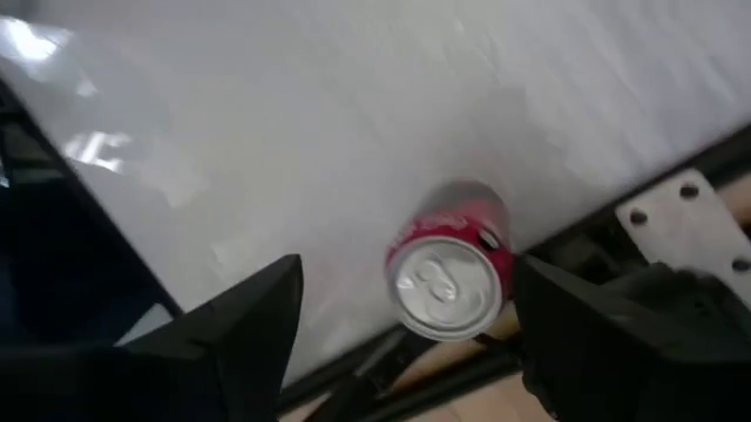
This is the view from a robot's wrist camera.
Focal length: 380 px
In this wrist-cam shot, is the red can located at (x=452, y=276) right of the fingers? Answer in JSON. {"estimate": true}
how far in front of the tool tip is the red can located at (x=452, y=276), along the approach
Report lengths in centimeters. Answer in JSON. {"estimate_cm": 6.1}
